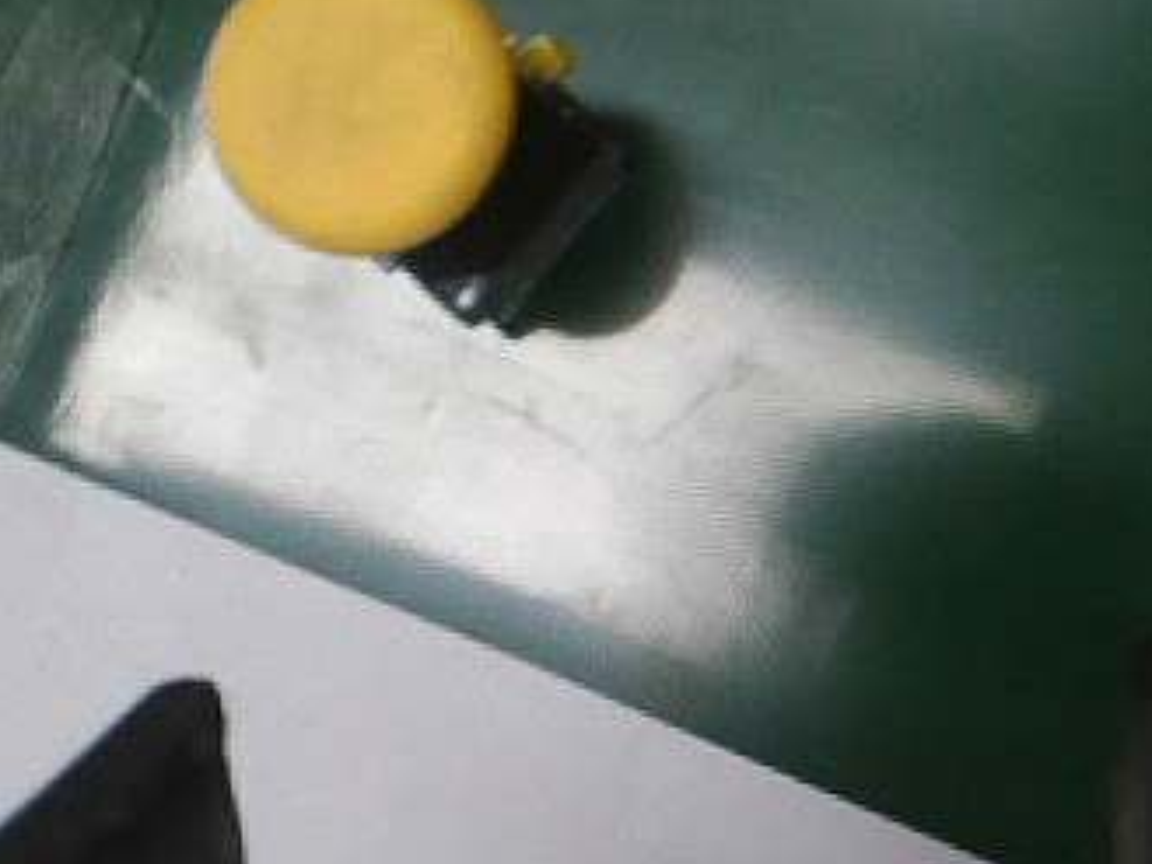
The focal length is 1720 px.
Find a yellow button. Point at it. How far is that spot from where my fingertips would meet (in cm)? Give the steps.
Where the fingertips would meet: at (703, 795), depth ≈ 11.7 cm
Yellow button: at (362, 68), depth ≈ 18.9 cm
Forward = object depth - fingertip depth = 18.9 - 11.7 = 7.2 cm
Right of the fingertips ≈ -3.6 cm
Down from the fingertips ≈ -6.0 cm
Total distance = √(forward² + right² + down²) = √(7.2² + (-3.6)² + (-6.0)²) = 10.0 cm
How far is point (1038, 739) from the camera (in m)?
0.256
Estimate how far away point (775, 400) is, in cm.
26.6
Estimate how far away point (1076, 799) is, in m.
0.255
